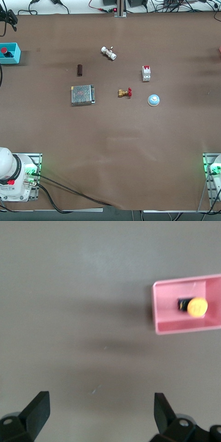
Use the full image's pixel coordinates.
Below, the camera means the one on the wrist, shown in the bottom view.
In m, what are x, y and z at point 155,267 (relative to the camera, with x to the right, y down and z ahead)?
(0.106, -0.149, 0.414)

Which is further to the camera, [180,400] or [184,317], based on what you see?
[180,400]

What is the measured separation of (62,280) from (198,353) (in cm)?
39.2

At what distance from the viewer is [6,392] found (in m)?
0.513

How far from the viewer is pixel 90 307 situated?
443 mm

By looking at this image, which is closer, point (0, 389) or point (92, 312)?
point (92, 312)

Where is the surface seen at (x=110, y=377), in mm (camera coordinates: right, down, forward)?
(0, 125, 487)

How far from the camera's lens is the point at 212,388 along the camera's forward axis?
0.483 m

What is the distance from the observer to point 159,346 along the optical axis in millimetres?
461

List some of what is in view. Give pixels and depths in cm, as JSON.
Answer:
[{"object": "pink tray", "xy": [160, 309], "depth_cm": 43.8}]

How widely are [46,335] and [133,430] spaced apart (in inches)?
14.76

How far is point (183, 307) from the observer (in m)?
0.392

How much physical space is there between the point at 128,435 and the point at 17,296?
1.635 ft

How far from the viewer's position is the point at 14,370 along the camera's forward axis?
0.494 m

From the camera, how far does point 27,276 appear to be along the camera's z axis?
0.430 m

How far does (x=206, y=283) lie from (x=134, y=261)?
0.585 ft

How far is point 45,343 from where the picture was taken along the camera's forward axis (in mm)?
471

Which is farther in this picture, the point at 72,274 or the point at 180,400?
the point at 180,400
